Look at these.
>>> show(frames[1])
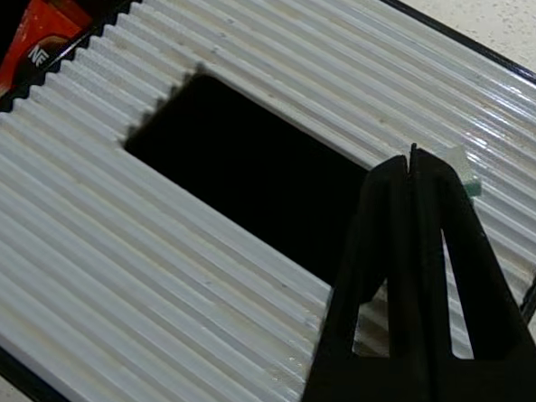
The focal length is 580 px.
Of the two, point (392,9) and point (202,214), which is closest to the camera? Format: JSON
{"result": "point (202,214)"}
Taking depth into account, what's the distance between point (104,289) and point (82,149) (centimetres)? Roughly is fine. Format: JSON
{"result_cm": 4}
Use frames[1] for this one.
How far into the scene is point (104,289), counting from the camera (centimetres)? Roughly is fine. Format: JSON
{"result_cm": 13}
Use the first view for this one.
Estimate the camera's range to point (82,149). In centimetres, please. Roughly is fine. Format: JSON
{"result_cm": 15}
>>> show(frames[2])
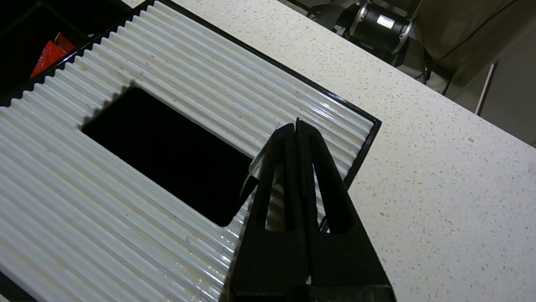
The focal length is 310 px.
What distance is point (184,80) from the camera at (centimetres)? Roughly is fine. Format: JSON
{"result_cm": 14}
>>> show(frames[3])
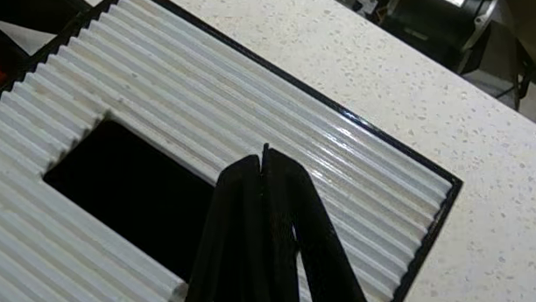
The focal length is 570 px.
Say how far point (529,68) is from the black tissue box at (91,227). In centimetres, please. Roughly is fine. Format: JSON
{"result_cm": 149}
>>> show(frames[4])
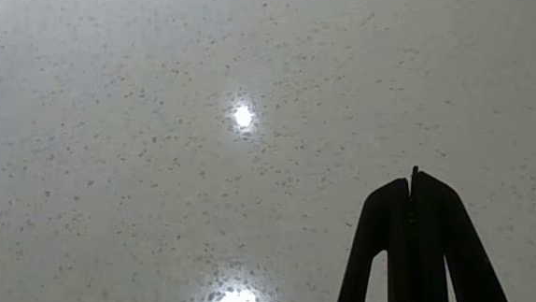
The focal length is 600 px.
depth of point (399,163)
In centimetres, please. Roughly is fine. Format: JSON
{"result_cm": 36}
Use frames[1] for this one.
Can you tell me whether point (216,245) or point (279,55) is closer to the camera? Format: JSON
{"result": "point (216,245)"}
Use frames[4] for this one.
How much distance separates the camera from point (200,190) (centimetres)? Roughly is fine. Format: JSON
{"result_cm": 37}
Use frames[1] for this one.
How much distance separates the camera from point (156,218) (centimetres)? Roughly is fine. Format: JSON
{"result_cm": 14}
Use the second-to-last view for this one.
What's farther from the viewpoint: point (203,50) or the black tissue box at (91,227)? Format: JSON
{"result": "point (203,50)"}
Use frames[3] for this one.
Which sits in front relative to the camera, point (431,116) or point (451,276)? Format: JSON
{"result": "point (451,276)"}
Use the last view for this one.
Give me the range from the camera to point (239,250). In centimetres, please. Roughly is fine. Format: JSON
{"result_cm": 34}
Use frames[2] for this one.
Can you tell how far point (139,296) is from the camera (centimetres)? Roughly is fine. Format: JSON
{"result_cm": 10}
